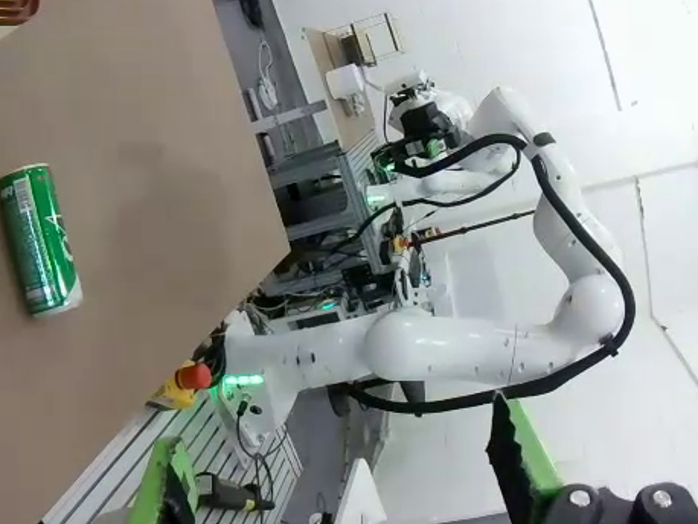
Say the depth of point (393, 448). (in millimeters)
4055 mm
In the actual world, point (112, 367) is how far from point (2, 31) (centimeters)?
39 cm
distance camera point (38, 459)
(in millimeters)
412 mm
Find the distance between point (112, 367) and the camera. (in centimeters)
54 cm
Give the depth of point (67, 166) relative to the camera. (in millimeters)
534 mm
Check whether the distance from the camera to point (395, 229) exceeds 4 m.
no
